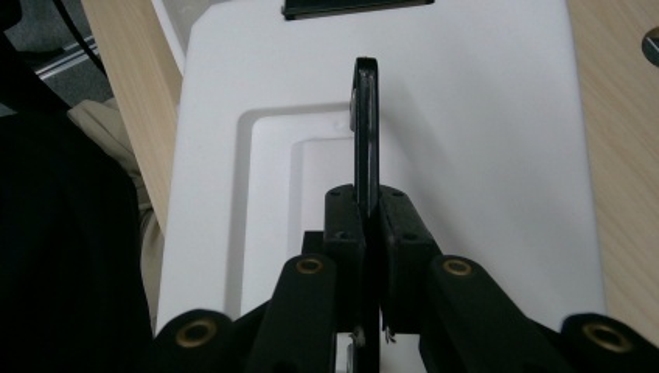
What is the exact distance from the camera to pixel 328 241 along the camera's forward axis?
7.4cm

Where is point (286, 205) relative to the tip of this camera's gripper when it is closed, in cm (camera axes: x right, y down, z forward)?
(-2.6, 0.1, 2.2)

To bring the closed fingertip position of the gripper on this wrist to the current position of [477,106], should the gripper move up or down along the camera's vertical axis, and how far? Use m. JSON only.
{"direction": "up", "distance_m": 0.034}

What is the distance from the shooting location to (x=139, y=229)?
0.42 m

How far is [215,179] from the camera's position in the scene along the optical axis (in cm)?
13.8

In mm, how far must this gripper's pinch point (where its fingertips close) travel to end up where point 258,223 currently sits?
45

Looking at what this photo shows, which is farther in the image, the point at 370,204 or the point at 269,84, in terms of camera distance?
the point at 269,84

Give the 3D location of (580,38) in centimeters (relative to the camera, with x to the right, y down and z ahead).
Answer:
(24.9, -14.7, 33.2)

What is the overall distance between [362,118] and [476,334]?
0.06 m

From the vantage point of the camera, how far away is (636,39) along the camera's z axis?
1.091 ft

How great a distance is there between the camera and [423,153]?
11.8 centimetres

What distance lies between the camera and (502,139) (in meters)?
0.11

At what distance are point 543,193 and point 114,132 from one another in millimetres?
514

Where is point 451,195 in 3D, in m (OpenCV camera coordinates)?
(0.040, 0.003, 0.110)

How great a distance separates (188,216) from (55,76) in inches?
57.56

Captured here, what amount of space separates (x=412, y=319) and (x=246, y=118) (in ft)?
0.35

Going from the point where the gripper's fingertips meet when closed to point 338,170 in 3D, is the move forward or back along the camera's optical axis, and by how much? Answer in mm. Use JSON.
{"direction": "forward", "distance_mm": 18}

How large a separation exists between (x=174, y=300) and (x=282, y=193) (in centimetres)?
5.7

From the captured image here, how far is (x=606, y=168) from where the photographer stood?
0.30m

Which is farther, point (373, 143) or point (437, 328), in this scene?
point (373, 143)

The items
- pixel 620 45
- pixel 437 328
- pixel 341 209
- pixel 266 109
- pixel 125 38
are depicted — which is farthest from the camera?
pixel 125 38

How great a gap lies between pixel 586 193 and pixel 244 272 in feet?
0.39

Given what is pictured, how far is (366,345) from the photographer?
0.256 ft

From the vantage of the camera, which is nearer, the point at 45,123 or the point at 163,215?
the point at 163,215

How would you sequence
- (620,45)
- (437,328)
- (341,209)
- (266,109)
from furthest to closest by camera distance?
(620,45) → (266,109) → (341,209) → (437,328)

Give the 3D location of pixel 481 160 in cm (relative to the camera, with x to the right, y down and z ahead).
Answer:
(5.0, -0.8, 11.1)

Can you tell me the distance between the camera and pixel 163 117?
1.203ft
